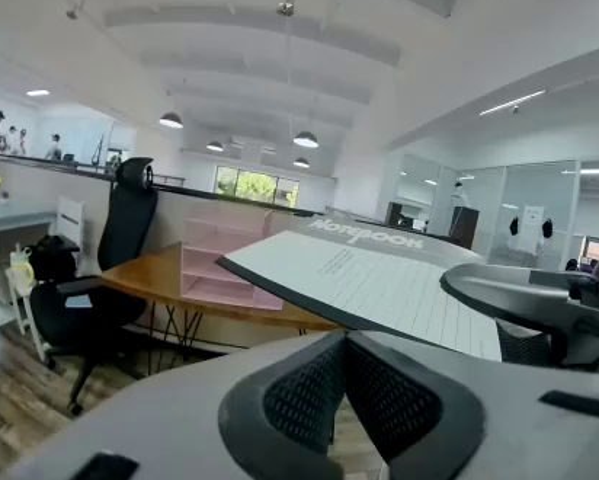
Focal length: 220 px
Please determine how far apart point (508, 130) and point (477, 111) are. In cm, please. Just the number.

185.4

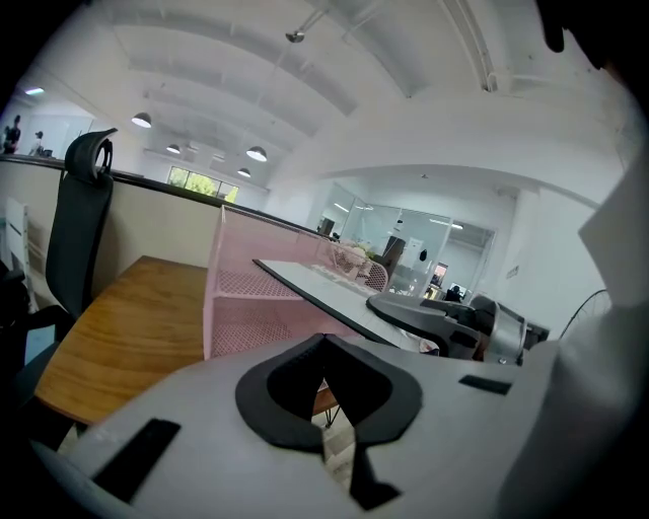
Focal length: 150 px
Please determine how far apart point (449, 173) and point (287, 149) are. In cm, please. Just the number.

466.7

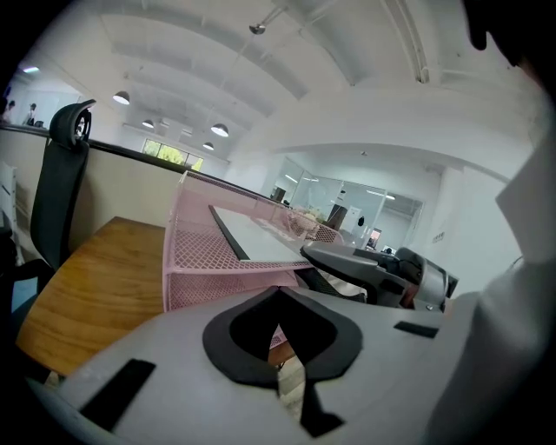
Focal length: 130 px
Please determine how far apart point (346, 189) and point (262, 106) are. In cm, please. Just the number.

339.6

